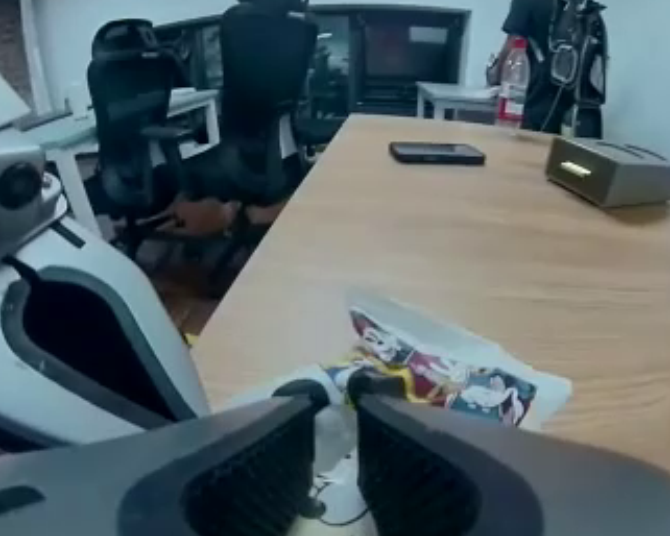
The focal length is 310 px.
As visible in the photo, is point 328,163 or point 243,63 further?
point 243,63

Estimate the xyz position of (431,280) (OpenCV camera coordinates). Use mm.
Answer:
(72, 10, 232)

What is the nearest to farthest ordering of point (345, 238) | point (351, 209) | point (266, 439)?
point (266, 439)
point (345, 238)
point (351, 209)

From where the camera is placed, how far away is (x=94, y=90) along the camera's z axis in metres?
0.84

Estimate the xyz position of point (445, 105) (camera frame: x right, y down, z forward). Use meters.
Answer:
(0.605, -0.880, 1.538)

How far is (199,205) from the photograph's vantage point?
6.743 feet

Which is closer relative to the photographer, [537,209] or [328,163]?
[537,209]

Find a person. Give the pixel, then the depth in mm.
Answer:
(549, 55), 1001 mm

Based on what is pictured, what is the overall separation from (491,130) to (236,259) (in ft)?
3.89

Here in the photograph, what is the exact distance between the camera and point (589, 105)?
1.05m

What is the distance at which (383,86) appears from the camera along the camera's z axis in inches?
100.66

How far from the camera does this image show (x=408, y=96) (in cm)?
256.9

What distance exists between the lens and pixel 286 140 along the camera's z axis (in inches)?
43.35

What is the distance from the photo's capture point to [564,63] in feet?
3.15

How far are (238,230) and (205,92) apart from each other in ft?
3.24

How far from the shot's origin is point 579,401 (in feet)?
0.47

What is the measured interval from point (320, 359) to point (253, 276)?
0.09m

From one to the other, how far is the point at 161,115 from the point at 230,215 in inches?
33.57
